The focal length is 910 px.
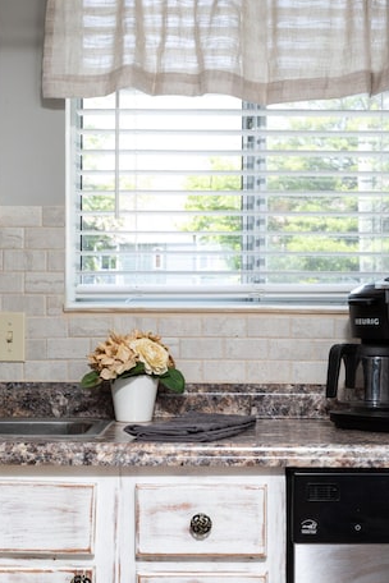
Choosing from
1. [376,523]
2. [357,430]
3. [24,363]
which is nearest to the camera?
[376,523]

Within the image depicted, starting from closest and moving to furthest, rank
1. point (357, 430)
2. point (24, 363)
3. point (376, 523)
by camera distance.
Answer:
point (376, 523) < point (357, 430) < point (24, 363)

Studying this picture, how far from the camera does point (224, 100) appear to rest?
2.61m

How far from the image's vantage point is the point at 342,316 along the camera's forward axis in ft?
8.21

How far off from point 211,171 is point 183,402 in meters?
0.65

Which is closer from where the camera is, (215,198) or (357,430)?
(357,430)

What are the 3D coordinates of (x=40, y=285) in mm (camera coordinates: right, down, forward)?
(-429, -14, 2557)

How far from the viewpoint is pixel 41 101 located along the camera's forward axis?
258 centimetres

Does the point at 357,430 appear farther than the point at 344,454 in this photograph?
Yes

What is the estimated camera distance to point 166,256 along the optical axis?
2576mm

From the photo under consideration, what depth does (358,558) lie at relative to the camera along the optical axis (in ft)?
5.86

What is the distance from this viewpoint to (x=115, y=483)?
1.87 meters

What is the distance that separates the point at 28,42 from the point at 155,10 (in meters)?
0.37

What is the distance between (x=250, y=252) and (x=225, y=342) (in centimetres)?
26

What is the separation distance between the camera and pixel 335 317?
251cm

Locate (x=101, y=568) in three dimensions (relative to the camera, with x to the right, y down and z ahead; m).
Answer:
(-0.19, 0.57, 1.85)

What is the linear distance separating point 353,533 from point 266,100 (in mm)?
1235

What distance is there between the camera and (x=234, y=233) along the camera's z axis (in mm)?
2560

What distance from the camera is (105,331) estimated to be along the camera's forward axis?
2528 mm

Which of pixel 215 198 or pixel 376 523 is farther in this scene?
pixel 215 198

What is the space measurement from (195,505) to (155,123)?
118cm

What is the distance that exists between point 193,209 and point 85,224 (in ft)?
1.03

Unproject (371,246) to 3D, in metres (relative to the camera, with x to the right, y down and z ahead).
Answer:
(0.50, -0.13, 2.56)
